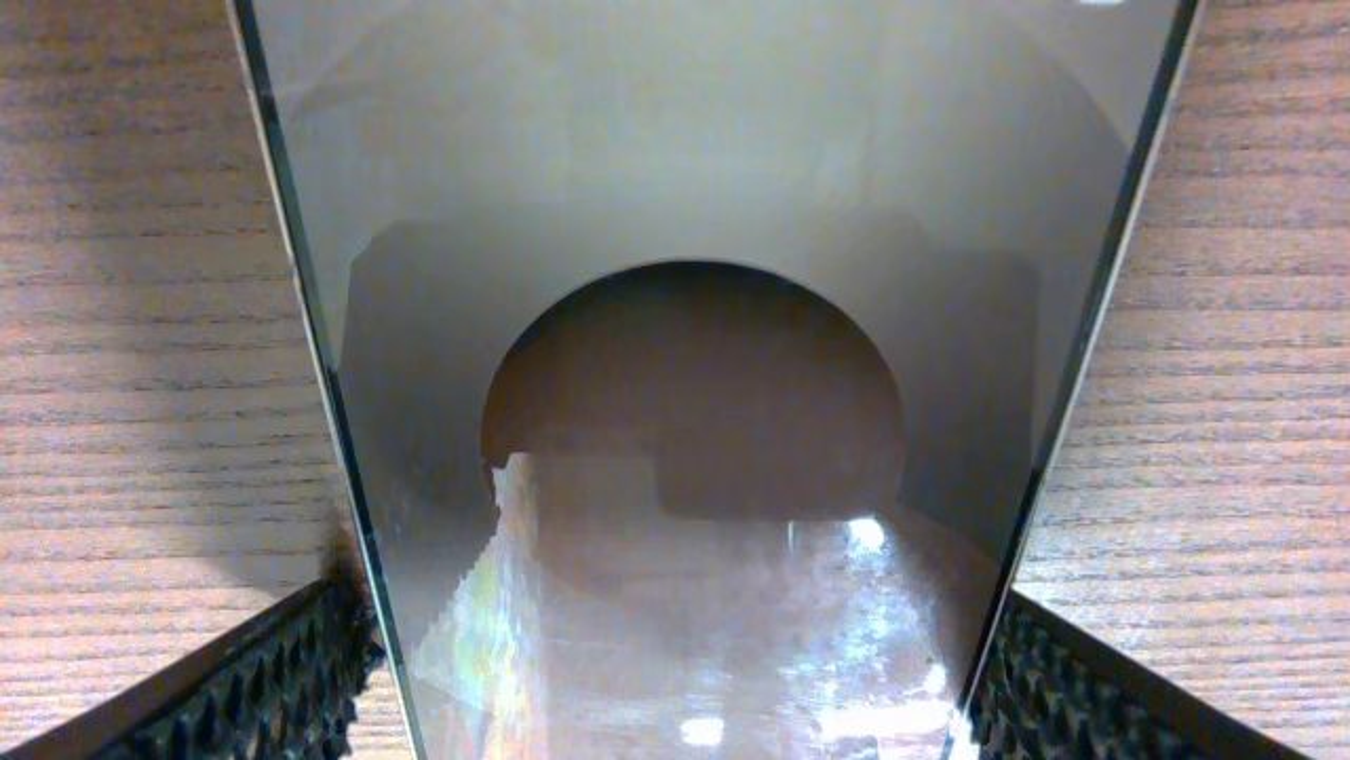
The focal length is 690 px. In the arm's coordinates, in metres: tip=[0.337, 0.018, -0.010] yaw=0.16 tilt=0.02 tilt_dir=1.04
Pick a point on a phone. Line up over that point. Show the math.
Phone: pixel (697, 252)
Where the gripper would land: (673, 623)
Offset right in the image ≈ 0.001 m
Offset up in the image ≈ 0.052 m
Image right, in the arm's axes = (cos(yaw), sin(yaw)) = (cos(0.16), sin(0.16)) = (0.987, 0.159)
Image up, in the arm's axes = (-sin(yaw), cos(yaw)) = (-0.159, 0.987)
Move = offset right × image right + offset up × image up = 0.001 × (0.987, 0.159) + 0.052 × (-0.159, 0.987) = (-0.007, 0.051) m
Target = tip + move = (0.337, 0.018) + (-0.007, 0.051) = (0.330, 0.069) m
Length of the move = √((-0.007)² + 0.051²) = 0.051 m
Lined up before the move (within 0.02 m)? 0.051 ≥ 0.02, so no
